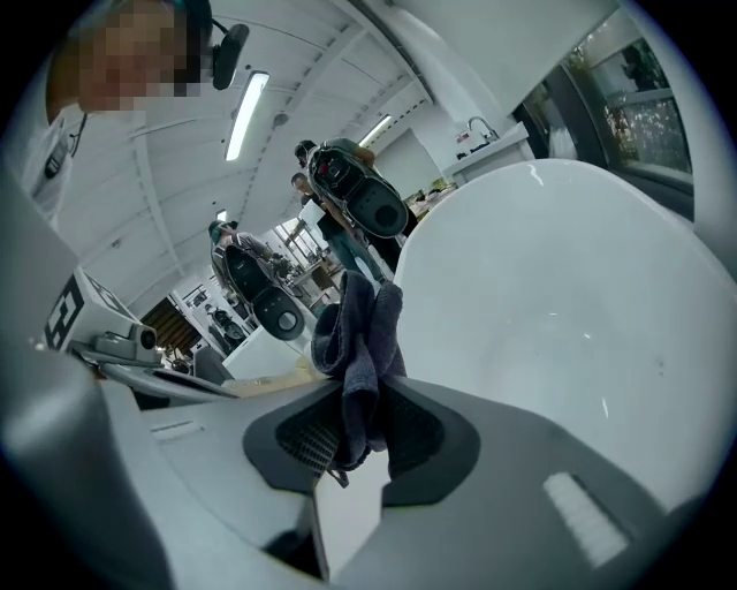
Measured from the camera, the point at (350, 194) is one hundred twelve centimetres away.
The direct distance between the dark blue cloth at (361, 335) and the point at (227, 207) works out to four hundred forty-seven centimetres.
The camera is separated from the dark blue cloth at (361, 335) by ten centimetres.
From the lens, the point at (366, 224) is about one hundred seventeen centimetres away.
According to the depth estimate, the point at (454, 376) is forty-seven centimetres from the camera.
